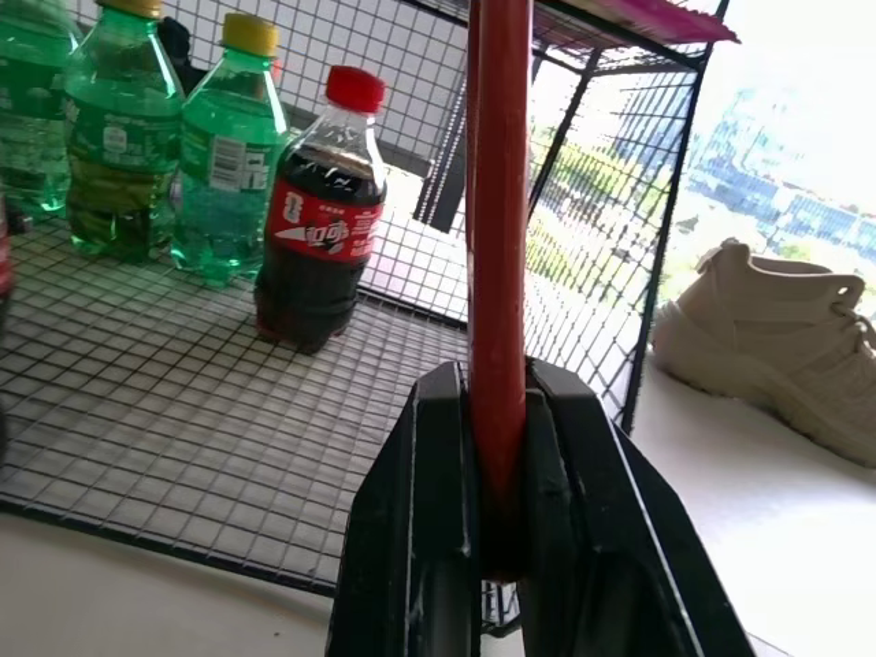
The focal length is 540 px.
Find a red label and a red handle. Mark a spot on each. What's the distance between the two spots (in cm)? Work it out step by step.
Red label: pixel (305, 225), depth ≈ 27.5 cm
Red handle: pixel (500, 23), depth ≈ 6.9 cm
Offset in the image plane ≈ 7.4 cm
Depth offset = 27.5 − 6.9 = 20.6 cm
Straight-line distance = √(offset in the image plane² + depth offset²) = √(7.4² + 20.6²) = 21.9 cm
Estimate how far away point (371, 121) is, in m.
0.28
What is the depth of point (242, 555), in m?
0.19
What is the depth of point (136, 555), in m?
0.18
